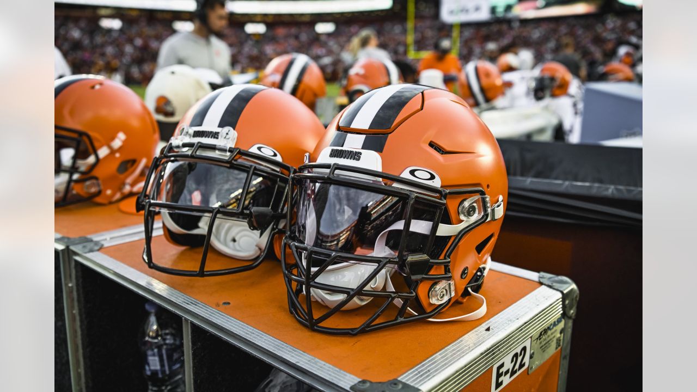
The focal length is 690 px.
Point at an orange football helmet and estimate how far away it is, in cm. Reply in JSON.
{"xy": [393, 213], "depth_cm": 77.1}
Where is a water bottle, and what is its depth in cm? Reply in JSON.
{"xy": [162, 351], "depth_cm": 109.8}
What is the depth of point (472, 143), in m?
0.82
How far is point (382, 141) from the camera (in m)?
0.79
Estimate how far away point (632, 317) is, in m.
1.09
